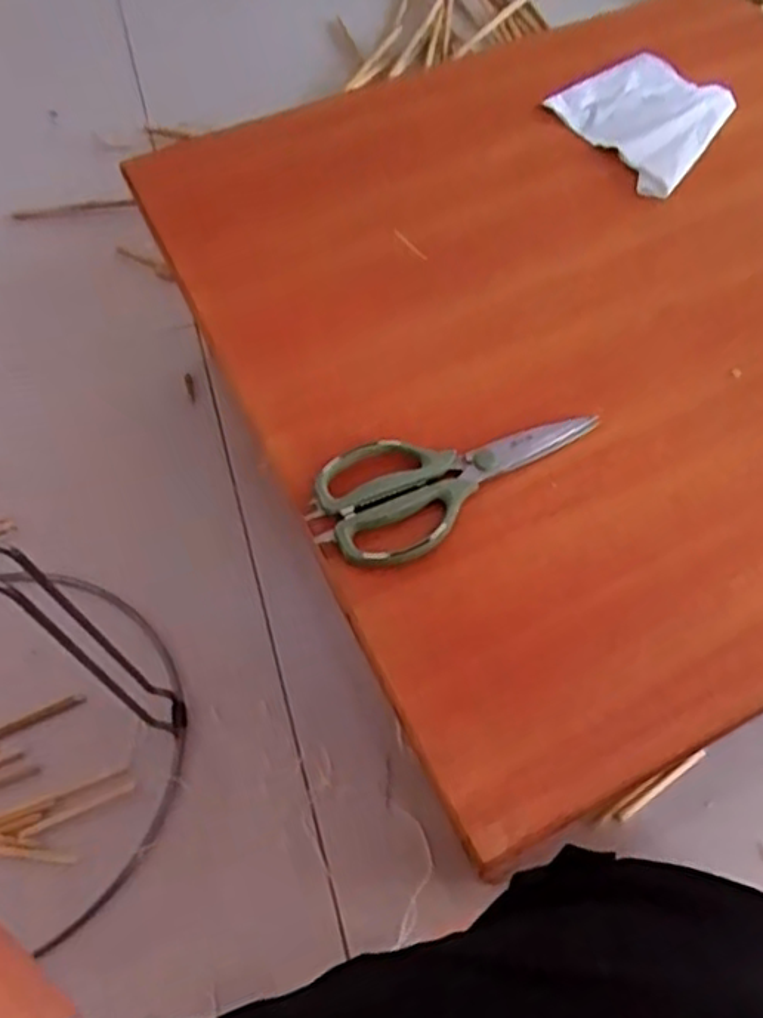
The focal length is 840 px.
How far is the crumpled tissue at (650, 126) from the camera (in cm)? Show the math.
Edges: (557, 92), (669, 196)
Real size: about 15.2 cm
Apparent size = sqrt((669 - 557)^2 + (196 - 92)^2) = 153 px
Depth = focal length * real size / apparent size = 840 * 15.2 / 153 = 83.5 cm
